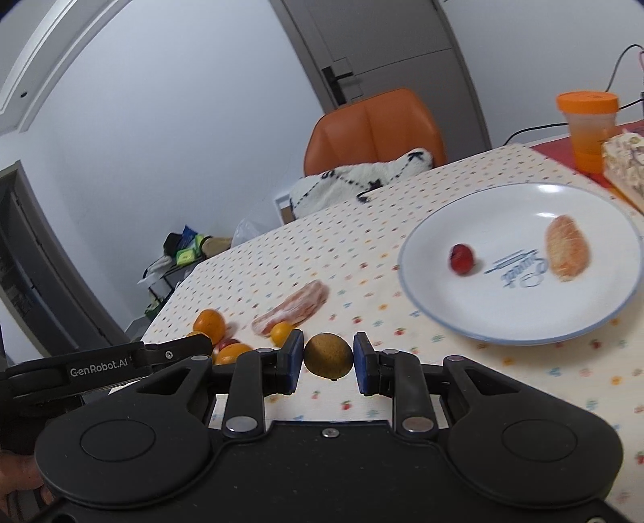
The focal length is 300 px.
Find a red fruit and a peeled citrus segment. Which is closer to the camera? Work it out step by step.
Red fruit: pixel (461, 258), depth ≈ 23.2 cm
Peeled citrus segment: pixel (567, 248), depth ≈ 18.1 cm
Comparison: 18.1 < 23.2
Answer: peeled citrus segment
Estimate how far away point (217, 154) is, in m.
1.648
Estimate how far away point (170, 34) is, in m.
1.231
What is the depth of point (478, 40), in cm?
101.2
